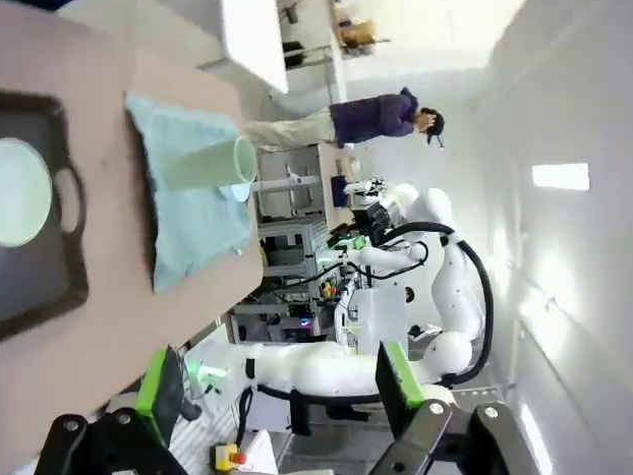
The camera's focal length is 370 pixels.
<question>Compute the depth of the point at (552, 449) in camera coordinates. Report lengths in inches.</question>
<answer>91.4 inches.</answer>
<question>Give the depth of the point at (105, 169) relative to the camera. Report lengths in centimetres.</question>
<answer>50.6 centimetres.</answer>
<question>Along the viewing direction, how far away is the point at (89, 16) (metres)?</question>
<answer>1.333 metres.</answer>
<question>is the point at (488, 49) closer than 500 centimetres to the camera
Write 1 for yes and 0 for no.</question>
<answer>1</answer>
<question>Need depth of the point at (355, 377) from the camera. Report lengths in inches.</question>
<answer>31.7 inches.</answer>
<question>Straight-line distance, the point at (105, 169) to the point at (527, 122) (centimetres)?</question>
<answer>342.4 centimetres.</answer>
